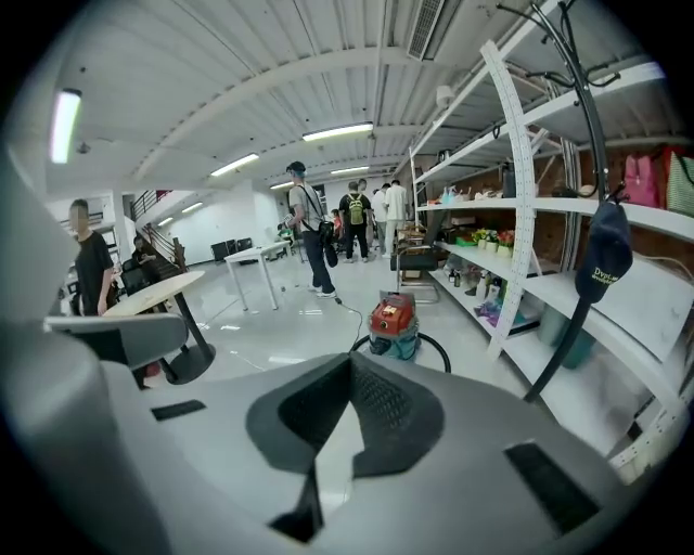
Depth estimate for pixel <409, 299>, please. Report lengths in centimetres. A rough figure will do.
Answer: I'd estimate 106 cm.
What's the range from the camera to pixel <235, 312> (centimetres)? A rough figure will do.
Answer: Around 204 cm.
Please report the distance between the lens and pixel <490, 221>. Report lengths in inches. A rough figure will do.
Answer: The camera is 60 in from pixel <490, 221>.
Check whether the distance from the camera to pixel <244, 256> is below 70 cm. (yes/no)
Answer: No.
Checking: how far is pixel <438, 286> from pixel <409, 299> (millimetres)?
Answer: Close to 1287 mm.
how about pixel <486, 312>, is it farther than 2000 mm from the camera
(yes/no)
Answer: No.
